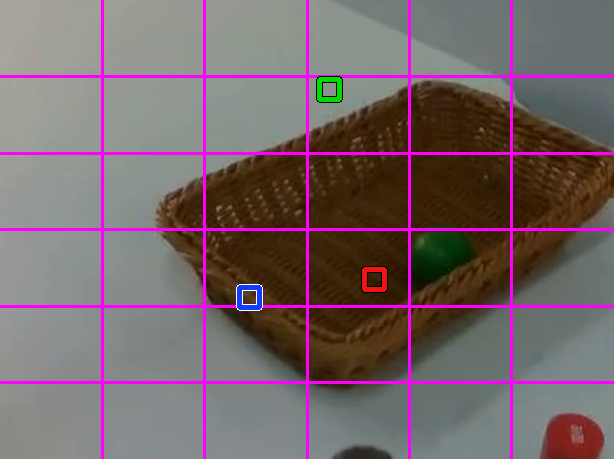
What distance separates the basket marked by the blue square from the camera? The depth is 58.1 centimeters.
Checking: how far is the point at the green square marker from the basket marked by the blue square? 36.3 centimeters
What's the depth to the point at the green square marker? I'd estimate 89.8 centimeters.
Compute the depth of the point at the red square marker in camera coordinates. It's roughly 67.1 centimeters from the lens.
